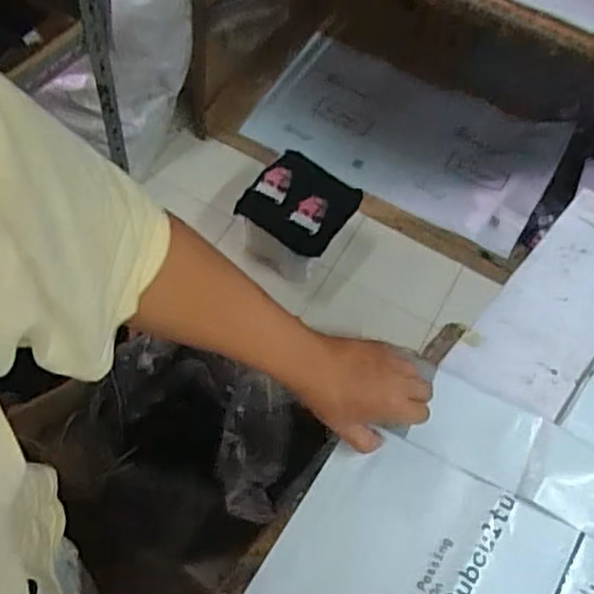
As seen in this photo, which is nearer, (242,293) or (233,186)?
(242,293)

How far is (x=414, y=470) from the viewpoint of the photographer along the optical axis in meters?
0.64

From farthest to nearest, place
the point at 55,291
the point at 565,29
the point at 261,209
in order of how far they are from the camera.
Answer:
the point at 261,209, the point at 565,29, the point at 55,291

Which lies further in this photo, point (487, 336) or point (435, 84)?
point (435, 84)

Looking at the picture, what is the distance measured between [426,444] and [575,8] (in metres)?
1.06

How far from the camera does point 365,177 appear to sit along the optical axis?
192.0 cm

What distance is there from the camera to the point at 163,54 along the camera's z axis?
162.0cm

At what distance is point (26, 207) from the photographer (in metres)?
0.27

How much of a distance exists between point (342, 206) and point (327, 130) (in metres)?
0.48

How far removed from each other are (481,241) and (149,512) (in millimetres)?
1180

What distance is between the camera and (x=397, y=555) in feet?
1.98

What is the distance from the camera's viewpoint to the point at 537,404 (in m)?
0.67

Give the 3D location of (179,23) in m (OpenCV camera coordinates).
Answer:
(-0.287, -0.664, 1.541)

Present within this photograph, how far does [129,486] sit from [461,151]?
4.549ft

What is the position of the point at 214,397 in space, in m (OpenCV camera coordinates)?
(-0.167, 0.203, 1.286)

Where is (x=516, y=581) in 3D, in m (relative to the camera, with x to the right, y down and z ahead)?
(0.203, 0.264, 0.588)

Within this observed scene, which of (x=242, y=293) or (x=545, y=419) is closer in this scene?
(x=242, y=293)

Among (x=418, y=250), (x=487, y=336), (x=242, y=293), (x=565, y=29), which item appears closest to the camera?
(x=242, y=293)

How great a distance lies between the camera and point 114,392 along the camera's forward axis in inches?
51.35

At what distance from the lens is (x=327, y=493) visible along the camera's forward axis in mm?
634

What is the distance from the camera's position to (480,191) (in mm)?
1920

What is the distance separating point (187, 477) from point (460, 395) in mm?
774

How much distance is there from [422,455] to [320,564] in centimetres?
14.7
